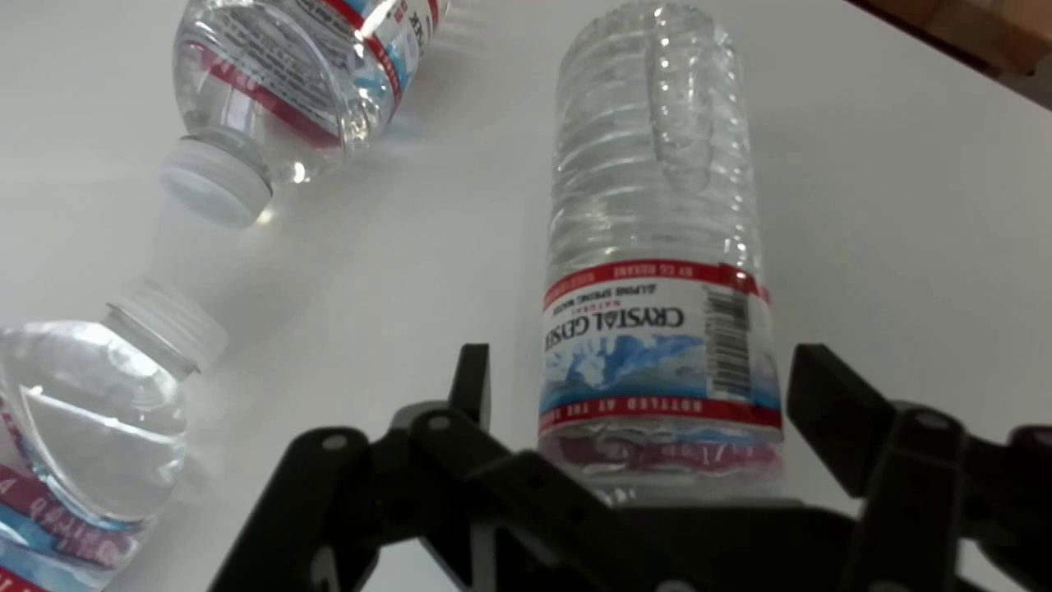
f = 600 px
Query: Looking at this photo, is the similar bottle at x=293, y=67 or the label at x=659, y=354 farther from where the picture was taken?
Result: the similar bottle
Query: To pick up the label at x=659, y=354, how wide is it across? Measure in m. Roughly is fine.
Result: 0.06 m
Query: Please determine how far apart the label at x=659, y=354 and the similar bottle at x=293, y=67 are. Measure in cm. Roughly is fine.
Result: 13 cm
